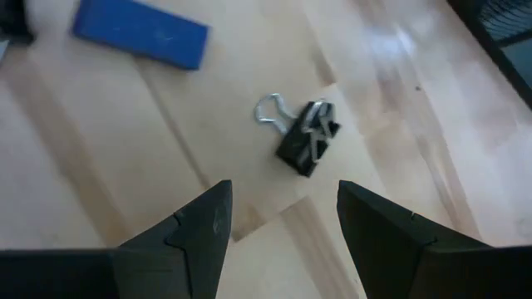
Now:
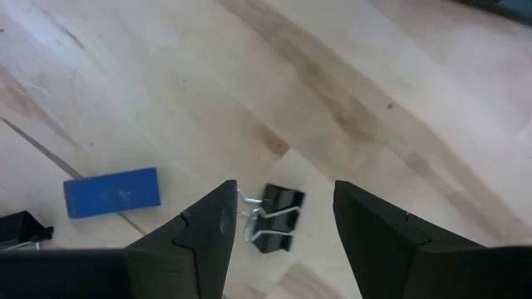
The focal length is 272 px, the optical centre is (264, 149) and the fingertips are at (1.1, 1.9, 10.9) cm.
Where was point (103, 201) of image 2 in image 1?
[131, 32]
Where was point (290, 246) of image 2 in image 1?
[311, 174]
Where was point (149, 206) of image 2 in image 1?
[180, 67]
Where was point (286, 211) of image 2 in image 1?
[322, 134]
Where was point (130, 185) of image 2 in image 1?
[173, 32]
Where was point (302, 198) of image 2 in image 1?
[336, 129]
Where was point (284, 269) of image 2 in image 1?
[292, 201]
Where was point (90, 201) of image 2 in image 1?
[113, 25]
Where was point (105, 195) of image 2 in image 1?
[136, 27]
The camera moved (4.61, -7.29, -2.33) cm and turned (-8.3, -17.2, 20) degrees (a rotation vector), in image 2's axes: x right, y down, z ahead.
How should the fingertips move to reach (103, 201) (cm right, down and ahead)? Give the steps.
In image 1: (131, 32)
Lens distortion: small
Without the rotation = (131, 32) rotated by (8.3, 17.2, -20) degrees = (180, 37)
Shift in y = 37 − 201 = -164 px
Pixels from centre = 37 − 149 = -112 px
Depth = (focal length × move down − pixels from centre × move ahead) ÷ shift = (272 × (-7.29) − (-112) × (-2.33)) ÷ (-164) = (-1982.88 − 260.96) ÷ (-164) = -2243.84 ÷ (-164) = 13.7 cm
Right of the camera = (x − centre x) × depth ÷ focal length = (103 − 264) × 13.7 ÷ 272 = -8.1 cm
Down from the camera = (y − centre y) × depth ÷ focal length = (201 − 149) × 13.7 ÷ 272 = 2.6 cm
From the fingertips = (right, down, depth) − fingertips = (-8.1, 2.6, 13.7) − (1.1, 1.9, 10.9) = (-9.2, 0.7, 2.8) cm
Between the fingers? no
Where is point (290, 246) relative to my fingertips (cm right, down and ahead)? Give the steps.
In image 1: (311, 174)
Lens distortion: small
Without the rotation = (311, 174) rotated by (8.3, 17.2, -20) degrees = (401, 101)
Shift in y = 101 − 246 = -145 px
Pixels from centre = 101 − 149 = -48 px
Depth = (focal length × move down − pixels from centre × move ahead) ÷ shift = (272 × (-7.29) − (-48) × (-2.33)) ÷ (-145) = (-1982.88 − 111.84) ÷ (-145) = -2094.72 ÷ (-145) = 14.4 cm
Right of the camera = (x − centre x) × depth ÷ focal length = (290 − 264) × 14.4 ÷ 272 = 1.4 cm
Down from the camera = (y − centre y) × depth ÷ focal length = (246 − 149) × 14.4 ÷ 272 = 5.1 cm
From the fingertips = (right, down, depth) − fingertips = (1.4, 5.1, 14.4) − (1.1, 1.9, 10.9) = (0.3, 3.2, 3.5) cm
Between the fingers? no
